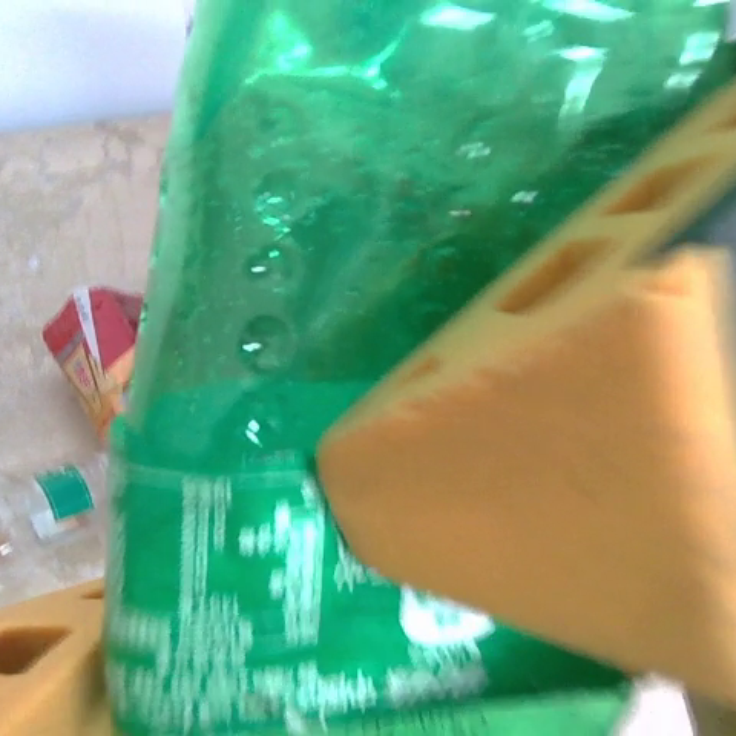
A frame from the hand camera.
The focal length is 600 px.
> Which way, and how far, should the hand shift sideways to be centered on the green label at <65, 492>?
18.0 centimeters left or so.
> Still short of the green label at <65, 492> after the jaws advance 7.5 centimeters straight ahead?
yep
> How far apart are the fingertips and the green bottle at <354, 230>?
Something like 5.6 centimeters.
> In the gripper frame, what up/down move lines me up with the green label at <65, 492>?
Move the gripper 11.4 centimeters down.
